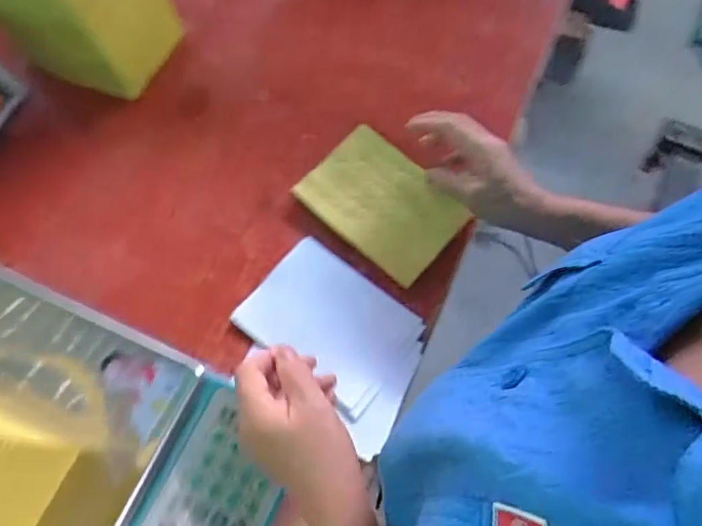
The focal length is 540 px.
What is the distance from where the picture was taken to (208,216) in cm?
57.1

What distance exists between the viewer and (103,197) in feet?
1.89

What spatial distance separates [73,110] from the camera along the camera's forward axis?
2.029 feet

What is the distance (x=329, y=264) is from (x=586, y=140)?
59.59 inches

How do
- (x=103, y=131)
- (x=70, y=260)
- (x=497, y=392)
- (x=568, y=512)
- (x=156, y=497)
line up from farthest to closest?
1. (x=103, y=131)
2. (x=70, y=260)
3. (x=156, y=497)
4. (x=497, y=392)
5. (x=568, y=512)

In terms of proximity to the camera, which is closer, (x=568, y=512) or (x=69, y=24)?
(x=568, y=512)

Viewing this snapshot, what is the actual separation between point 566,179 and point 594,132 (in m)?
0.17

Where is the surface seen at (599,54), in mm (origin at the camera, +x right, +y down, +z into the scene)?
(783, -658, 1692)

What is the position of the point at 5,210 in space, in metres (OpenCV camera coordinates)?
(-0.360, -0.055, 0.560)

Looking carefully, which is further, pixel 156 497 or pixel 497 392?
pixel 156 497

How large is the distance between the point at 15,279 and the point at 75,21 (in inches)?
11.15

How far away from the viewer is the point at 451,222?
1.813 feet

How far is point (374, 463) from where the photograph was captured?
47.5cm

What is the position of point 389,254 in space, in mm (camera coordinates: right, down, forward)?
(40, -9, 557)

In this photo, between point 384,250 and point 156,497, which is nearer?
point 156,497

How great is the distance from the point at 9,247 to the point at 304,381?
0.36 m

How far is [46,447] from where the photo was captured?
35.4 centimetres

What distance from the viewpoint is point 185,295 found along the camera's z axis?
539 millimetres

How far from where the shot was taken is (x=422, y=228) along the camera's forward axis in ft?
1.82

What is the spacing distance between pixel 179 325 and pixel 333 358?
0.16 meters

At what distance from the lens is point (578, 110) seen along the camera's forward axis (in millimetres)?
1741

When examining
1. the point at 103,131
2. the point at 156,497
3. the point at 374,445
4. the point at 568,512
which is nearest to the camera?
the point at 568,512

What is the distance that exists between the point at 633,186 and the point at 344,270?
1311 mm
